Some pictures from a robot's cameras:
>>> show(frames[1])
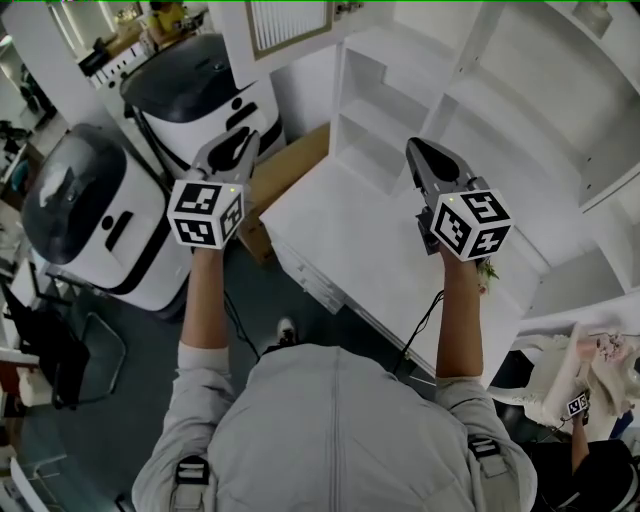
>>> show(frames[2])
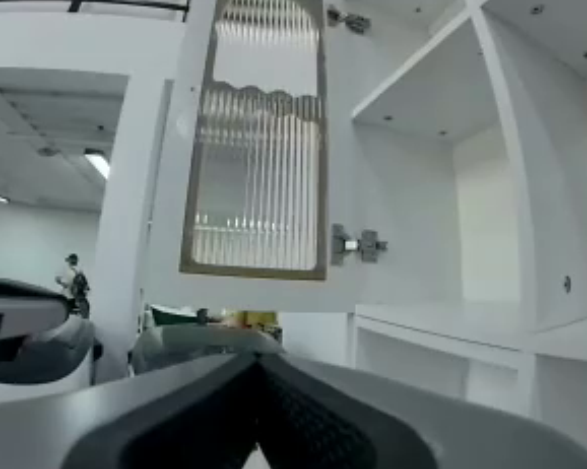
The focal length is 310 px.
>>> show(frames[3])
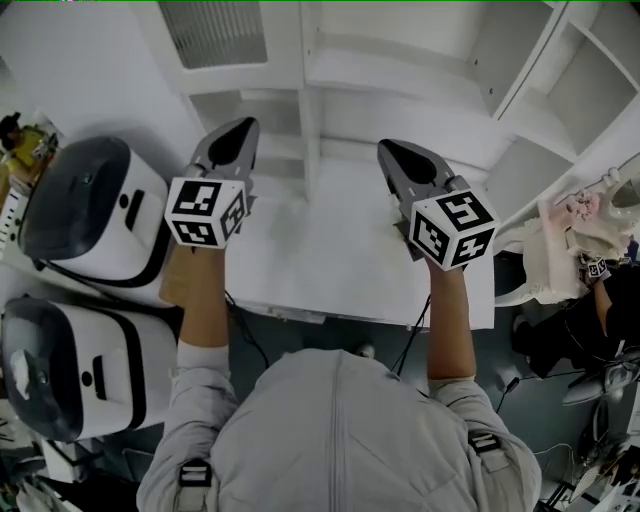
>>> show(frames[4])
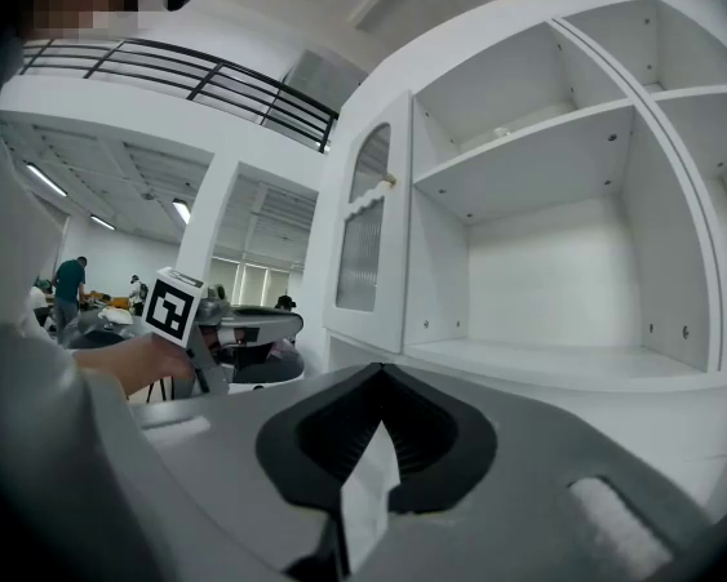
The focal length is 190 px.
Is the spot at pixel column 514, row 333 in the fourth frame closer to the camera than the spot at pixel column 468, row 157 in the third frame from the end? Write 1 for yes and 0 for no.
1
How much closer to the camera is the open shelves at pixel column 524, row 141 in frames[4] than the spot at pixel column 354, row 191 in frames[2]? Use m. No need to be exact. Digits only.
0.31
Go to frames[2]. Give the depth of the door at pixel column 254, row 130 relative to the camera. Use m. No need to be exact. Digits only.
0.45
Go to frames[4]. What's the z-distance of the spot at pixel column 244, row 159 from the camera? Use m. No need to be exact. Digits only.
1.24
